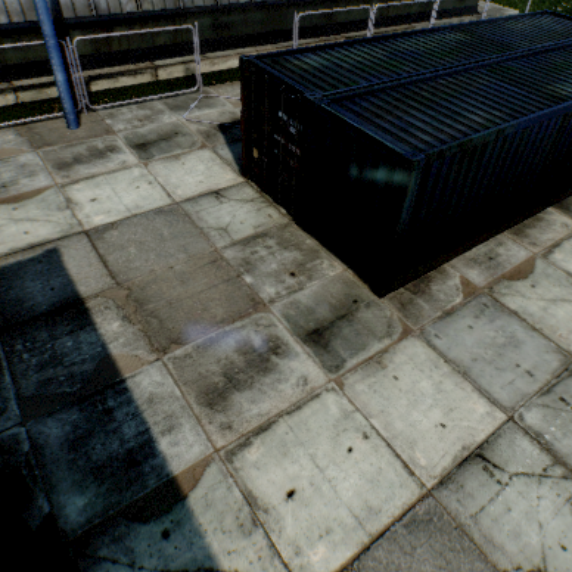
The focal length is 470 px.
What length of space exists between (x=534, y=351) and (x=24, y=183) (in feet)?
38.1

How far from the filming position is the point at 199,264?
377 inches

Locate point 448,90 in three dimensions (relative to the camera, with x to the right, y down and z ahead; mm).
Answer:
(3430, -4129, 9390)

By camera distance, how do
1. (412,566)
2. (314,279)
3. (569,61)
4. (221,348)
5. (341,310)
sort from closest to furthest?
1. (412,566)
2. (221,348)
3. (341,310)
4. (314,279)
5. (569,61)

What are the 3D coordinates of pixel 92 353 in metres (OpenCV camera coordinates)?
(-3.12, 1.04, 7.98)

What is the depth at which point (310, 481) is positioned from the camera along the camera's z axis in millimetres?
6596

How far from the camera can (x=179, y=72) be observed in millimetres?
16550

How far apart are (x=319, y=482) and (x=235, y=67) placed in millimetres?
15815

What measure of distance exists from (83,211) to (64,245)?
1.19 meters

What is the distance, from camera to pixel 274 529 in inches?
243

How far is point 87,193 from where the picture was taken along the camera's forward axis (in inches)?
439

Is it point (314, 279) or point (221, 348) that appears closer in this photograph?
point (221, 348)

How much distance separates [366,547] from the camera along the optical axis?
604 cm

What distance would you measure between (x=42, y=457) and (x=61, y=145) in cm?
896

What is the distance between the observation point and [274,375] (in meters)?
7.77

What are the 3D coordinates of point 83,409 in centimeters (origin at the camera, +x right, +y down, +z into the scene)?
(-293, 175, 727)

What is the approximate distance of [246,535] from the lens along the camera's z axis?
6119 mm

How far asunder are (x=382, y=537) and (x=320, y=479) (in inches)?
40.3

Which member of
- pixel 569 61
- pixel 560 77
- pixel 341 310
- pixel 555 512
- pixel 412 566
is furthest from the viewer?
pixel 569 61

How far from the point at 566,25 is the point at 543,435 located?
44.8 feet

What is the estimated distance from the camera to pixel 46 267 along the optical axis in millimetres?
9354

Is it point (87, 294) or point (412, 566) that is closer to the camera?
point (412, 566)

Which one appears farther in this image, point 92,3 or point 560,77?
point 92,3
